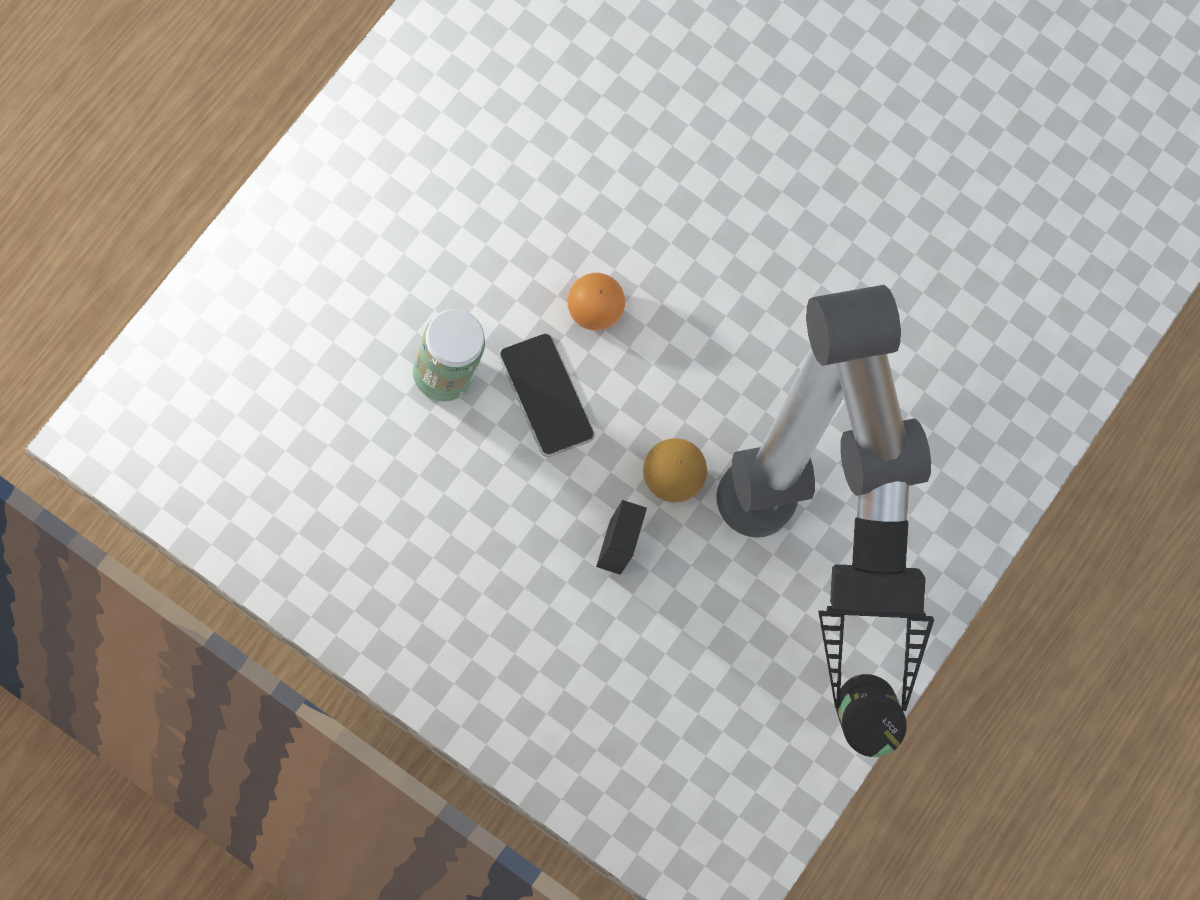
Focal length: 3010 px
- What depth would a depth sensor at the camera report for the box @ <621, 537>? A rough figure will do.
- around 3.6 m
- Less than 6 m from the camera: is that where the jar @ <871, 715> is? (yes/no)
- yes
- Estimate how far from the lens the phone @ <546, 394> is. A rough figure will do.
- around 3.8 m
